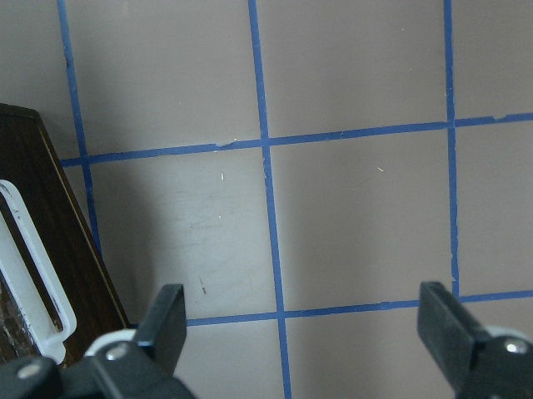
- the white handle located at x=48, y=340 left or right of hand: Left
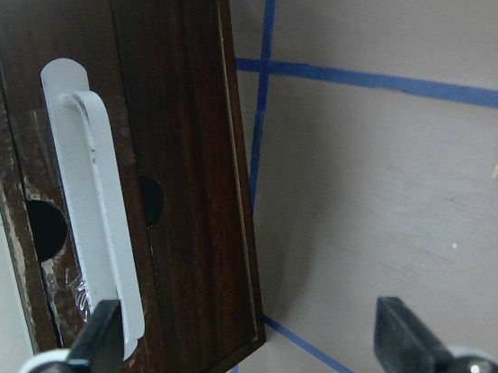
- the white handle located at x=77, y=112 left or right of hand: Left
